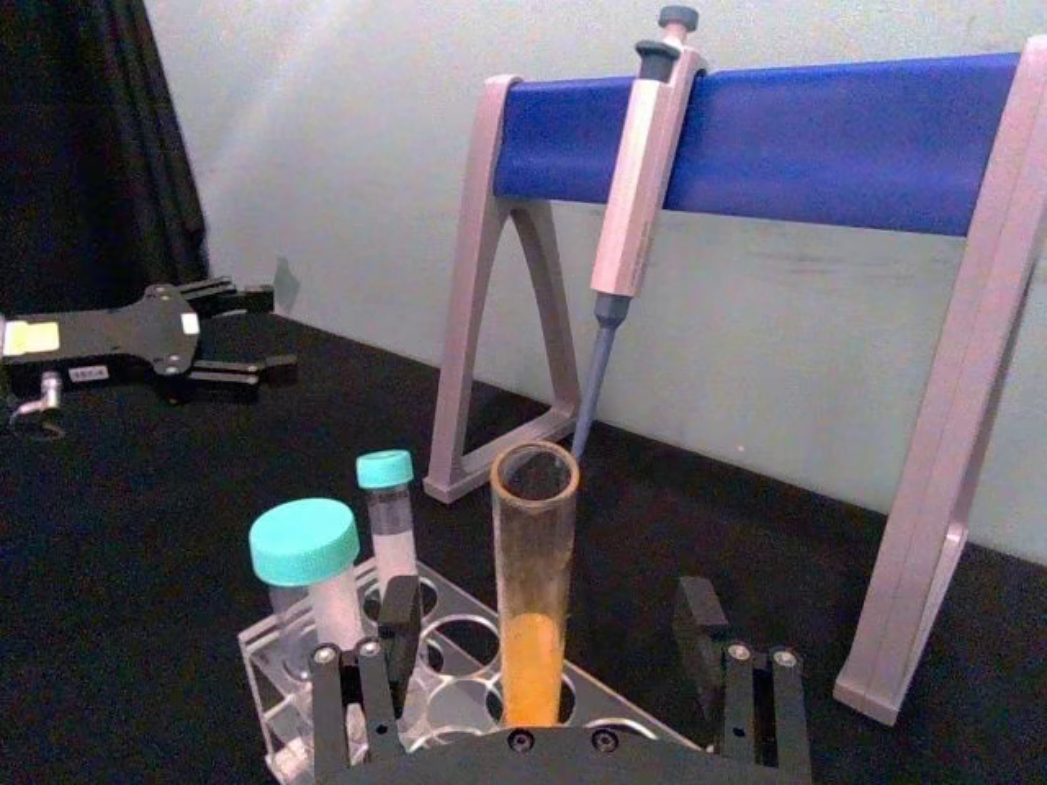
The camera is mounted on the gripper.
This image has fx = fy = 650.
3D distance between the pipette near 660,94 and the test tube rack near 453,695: 0.271 m
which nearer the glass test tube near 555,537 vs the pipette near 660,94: The glass test tube
